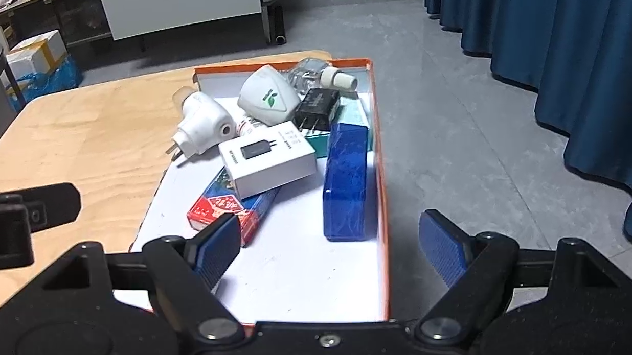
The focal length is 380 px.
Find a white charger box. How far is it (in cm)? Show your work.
Position in the image: (266, 159)
Edge pixels: (227, 172), (307, 142)
Apparent size = sqrt((307 - 227)^2 + (172 - 142)^2) = 85 px
Real size: about 7.2 cm
Distance = focal length * real size / apparent size = 380 * 7.2 / 85 = 32.2 cm
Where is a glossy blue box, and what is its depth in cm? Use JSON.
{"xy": [345, 178], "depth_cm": 27.0}
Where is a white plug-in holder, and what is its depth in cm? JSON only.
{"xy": [206, 124], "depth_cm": 36.5}
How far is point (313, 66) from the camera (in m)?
0.40
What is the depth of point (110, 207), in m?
0.33
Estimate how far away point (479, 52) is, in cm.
127.4
